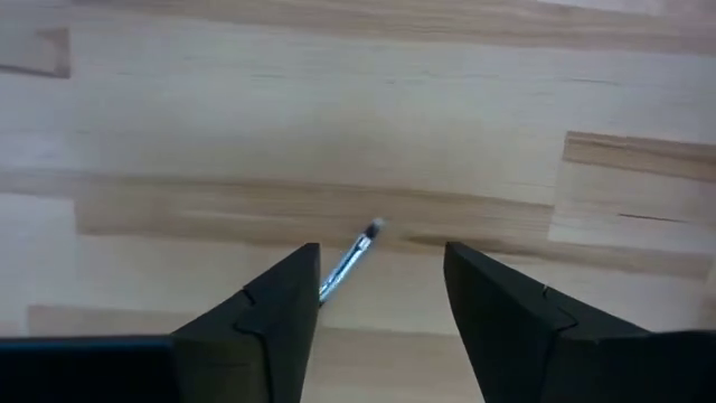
Question: Is the point at (505, 36) farther from the camera than the point at (534, 283), or is it the other way around?
Answer: Farther: the point at (505, 36)

Question: Report the depth value at the thin brush near (349, 260). Use mm. No need to be exact.
Answer: Around 145 mm.

Question: how far away is the point at (567, 234) from the camera in this shot
Use mm. No need to be exact.
Answer: It's about 145 mm away.

Question: Along the viewing direction, how far away is the point at (321, 180)? Use mm. No need to be exact.
Answer: Approximately 140 mm.

